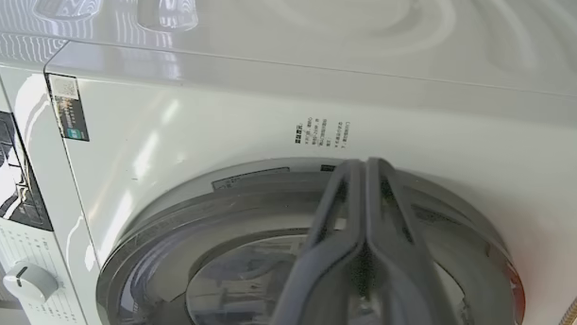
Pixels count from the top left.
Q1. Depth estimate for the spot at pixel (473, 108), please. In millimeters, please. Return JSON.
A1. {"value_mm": 410}

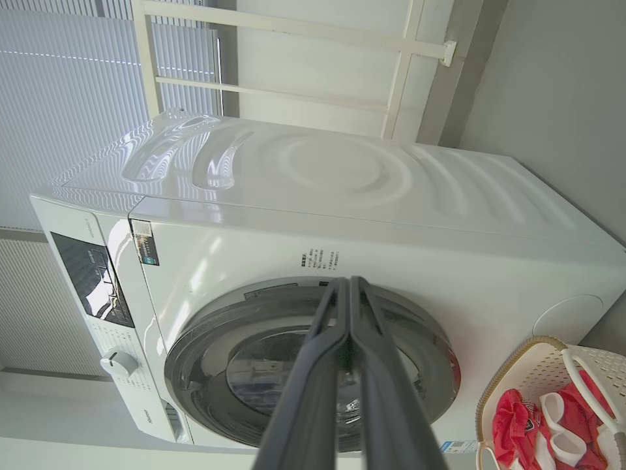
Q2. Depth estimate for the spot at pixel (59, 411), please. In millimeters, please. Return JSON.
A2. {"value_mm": 1995}

